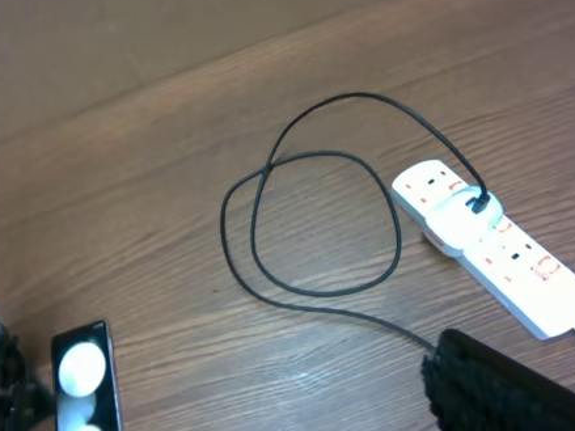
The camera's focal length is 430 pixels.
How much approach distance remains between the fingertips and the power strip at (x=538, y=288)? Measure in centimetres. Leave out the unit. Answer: 24.8
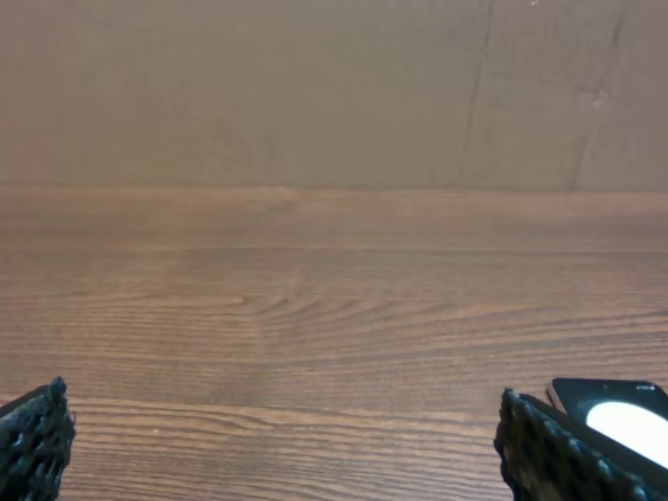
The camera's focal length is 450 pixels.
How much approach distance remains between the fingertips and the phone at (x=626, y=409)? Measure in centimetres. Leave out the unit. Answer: 14.4
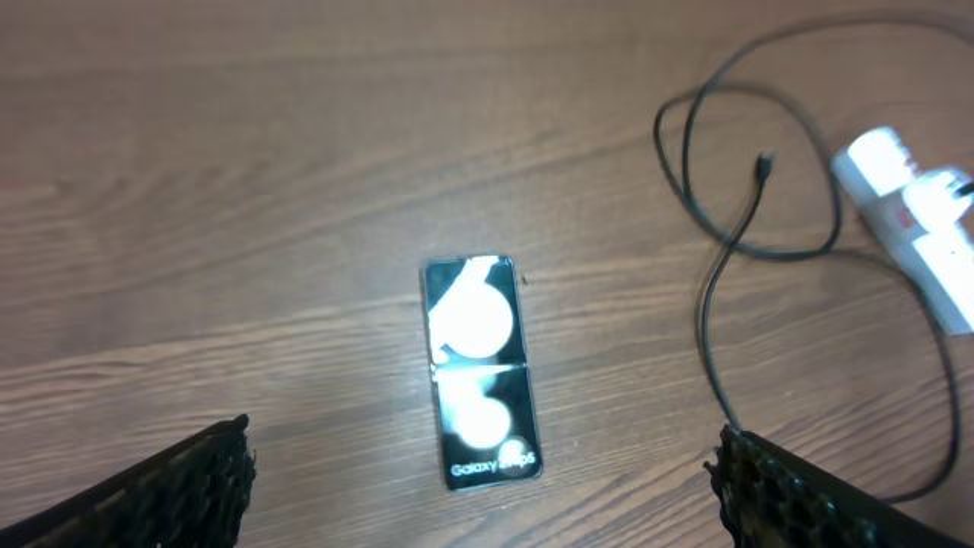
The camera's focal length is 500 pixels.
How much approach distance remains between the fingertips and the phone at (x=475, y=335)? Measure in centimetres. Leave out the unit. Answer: 24.0
